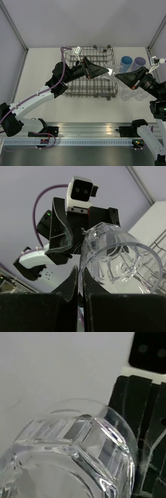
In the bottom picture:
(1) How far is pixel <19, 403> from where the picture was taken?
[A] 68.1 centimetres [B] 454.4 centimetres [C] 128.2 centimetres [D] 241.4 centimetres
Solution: [A] 68.1 centimetres
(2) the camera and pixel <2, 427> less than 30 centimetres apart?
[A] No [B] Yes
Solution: [A] No
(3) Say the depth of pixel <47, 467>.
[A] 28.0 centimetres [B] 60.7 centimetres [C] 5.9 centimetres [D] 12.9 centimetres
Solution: [D] 12.9 centimetres
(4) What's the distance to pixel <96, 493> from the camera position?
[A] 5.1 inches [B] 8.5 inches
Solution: [A] 5.1 inches
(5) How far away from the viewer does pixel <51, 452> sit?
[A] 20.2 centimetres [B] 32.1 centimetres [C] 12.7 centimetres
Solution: [C] 12.7 centimetres
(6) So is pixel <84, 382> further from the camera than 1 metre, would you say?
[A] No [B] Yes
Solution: [A] No
